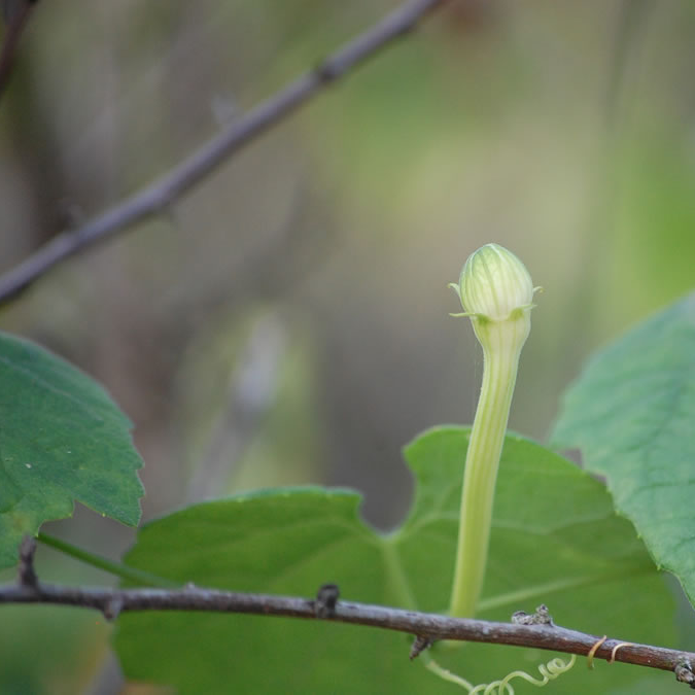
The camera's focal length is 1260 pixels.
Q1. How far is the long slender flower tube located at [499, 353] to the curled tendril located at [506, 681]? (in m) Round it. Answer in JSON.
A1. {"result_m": 0.05}

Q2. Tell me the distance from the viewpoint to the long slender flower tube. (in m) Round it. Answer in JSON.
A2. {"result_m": 0.18}

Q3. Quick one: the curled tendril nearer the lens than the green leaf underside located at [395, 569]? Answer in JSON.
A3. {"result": true}

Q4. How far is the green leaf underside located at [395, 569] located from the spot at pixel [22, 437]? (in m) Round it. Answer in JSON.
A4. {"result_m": 0.07}

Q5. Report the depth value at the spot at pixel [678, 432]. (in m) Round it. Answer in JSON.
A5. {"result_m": 0.21}

